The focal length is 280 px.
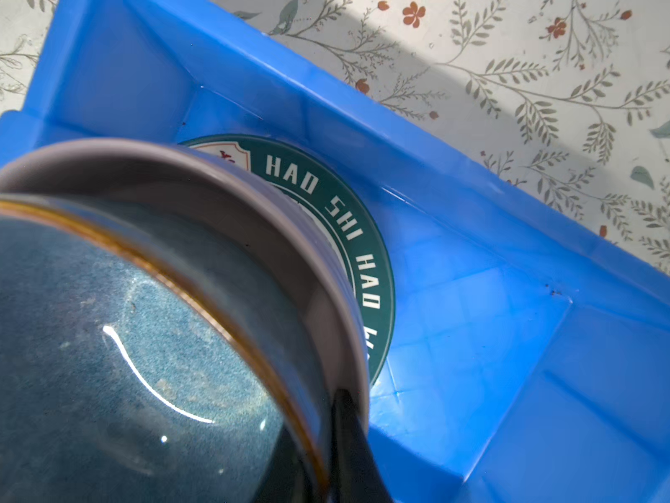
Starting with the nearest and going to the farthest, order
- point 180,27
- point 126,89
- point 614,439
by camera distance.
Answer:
1. point 180,27
2. point 126,89
3. point 614,439

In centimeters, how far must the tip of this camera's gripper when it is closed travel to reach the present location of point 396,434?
18.7

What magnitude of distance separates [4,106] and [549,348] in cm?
46.4

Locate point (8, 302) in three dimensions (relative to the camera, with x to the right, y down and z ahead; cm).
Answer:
(-10.8, 1.6, 8.9)

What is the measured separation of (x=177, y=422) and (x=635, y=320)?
0.895 ft

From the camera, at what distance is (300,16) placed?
20.5 cm

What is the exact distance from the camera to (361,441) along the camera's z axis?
7.2 cm

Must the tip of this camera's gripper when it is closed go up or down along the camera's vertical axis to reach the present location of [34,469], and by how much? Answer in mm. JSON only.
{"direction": "down", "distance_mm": 25}

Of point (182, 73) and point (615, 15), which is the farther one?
point (615, 15)

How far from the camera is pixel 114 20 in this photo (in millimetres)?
124

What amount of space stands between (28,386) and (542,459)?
29.2 centimetres

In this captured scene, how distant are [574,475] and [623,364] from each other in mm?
72

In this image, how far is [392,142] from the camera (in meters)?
0.125

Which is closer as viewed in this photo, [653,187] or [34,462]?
[34,462]

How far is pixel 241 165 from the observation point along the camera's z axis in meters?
0.174

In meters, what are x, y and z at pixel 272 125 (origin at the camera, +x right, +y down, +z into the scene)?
(-0.046, -0.086, 0.200)

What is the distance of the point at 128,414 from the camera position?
11.8cm

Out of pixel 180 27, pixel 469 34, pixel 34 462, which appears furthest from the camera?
pixel 469 34

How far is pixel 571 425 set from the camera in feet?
0.653

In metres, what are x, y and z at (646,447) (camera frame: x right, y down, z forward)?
(0.170, 0.100, 0.165)

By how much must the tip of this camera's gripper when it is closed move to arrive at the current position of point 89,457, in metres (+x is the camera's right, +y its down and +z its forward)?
(-0.093, 0.029, 0.014)

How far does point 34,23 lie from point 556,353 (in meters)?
0.462

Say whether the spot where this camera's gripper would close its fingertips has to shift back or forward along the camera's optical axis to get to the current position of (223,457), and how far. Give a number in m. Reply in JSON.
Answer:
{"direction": "forward", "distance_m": 0.023}

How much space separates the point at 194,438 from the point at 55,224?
0.102 metres

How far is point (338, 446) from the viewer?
0.071 metres

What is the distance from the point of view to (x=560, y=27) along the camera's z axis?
214 millimetres

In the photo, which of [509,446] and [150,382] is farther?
[509,446]
